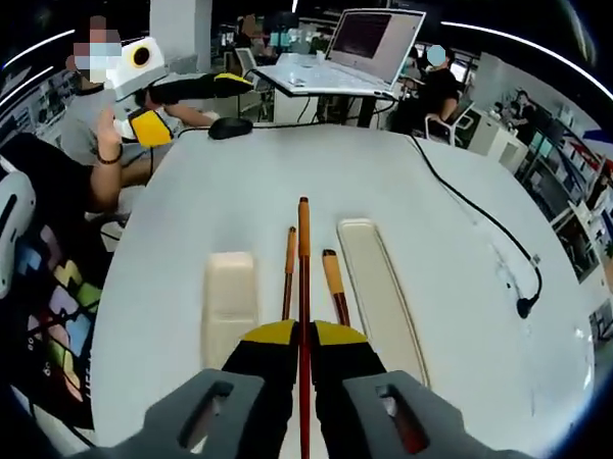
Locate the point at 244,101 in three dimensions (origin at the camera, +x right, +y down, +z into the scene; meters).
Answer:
(-0.823, -1.699, 2.418)

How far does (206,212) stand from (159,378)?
214mm

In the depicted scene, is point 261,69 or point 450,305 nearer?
point 450,305

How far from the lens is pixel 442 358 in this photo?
16.7 centimetres

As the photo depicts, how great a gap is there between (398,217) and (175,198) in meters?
0.337

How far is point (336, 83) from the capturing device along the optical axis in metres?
0.385

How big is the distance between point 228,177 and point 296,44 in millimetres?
3990

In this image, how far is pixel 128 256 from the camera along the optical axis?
204 mm

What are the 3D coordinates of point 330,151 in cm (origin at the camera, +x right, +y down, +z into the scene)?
(4.7, -15.4, 40.4)

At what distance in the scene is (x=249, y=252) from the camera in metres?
0.236

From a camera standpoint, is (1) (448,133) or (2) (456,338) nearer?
(2) (456,338)

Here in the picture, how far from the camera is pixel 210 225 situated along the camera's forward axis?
25.3cm

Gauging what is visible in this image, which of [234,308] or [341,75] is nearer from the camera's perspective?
[234,308]

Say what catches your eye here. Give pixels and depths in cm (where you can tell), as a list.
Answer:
- white table (186,204): 27.2 cm
- long wooden utensil (303,275)
- long cream cutlery case (375,286): 22.3 cm

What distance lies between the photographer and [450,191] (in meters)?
0.374

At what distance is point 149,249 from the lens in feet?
0.712

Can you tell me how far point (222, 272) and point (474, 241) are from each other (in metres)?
0.385

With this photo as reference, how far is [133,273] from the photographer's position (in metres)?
0.191
